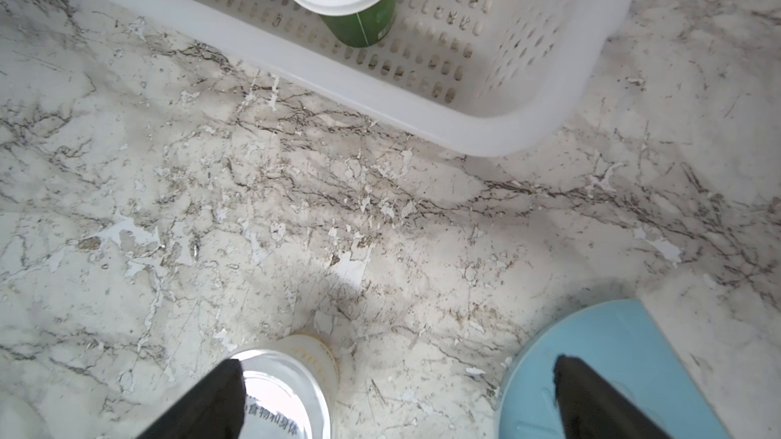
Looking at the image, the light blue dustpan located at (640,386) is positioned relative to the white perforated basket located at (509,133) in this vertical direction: down.
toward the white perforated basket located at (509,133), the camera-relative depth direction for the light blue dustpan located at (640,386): closer
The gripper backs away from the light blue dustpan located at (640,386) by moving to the left.
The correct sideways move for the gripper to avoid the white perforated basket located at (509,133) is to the left.
